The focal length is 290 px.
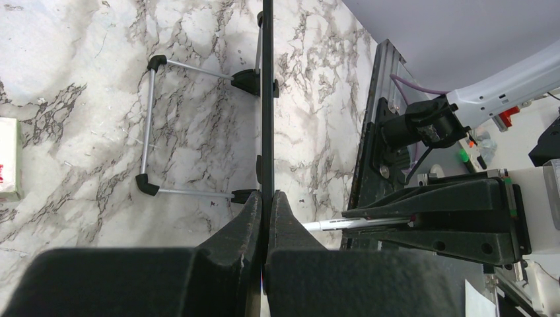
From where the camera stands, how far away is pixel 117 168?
10.54 inches

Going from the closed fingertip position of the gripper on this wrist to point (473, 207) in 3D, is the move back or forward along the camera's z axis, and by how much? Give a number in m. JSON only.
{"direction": "forward", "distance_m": 0.056}

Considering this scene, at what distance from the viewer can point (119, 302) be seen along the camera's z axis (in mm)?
30

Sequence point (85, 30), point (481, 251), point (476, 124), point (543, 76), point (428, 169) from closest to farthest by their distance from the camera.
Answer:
point (481, 251)
point (85, 30)
point (543, 76)
point (476, 124)
point (428, 169)

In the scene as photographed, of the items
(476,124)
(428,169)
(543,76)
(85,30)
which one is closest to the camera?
(85,30)

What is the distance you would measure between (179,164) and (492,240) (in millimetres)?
283

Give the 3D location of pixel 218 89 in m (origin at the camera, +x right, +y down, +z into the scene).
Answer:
(-0.083, -0.093, 0.367)

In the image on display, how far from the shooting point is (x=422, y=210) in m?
0.231

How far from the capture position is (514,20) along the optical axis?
2.089ft

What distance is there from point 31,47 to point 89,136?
0.297 ft

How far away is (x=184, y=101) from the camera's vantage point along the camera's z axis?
13.05 inches

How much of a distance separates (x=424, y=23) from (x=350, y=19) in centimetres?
18.8

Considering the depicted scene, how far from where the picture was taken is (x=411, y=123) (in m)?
0.528

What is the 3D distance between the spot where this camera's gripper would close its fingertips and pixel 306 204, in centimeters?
26.6

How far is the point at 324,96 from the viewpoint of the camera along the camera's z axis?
1.680 ft

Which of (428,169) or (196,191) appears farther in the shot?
(428,169)

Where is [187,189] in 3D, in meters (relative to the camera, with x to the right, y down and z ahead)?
(-0.102, 0.029, 0.306)

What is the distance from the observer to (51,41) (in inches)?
10.31

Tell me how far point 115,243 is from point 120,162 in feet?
0.245

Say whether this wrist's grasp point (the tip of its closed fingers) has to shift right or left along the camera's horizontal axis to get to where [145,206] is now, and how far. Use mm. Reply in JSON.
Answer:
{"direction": "left", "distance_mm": 125}

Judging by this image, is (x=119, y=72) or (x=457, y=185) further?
(x=119, y=72)

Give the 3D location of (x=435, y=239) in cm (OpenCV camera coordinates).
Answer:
(12.0, 6.1, 22.4)

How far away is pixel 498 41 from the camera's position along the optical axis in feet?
2.228

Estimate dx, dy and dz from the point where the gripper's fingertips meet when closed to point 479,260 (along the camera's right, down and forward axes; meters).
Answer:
(0.147, 0.051, 0.052)

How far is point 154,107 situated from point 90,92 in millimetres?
59

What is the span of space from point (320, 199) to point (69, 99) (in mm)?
326

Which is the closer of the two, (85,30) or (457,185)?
(457,185)
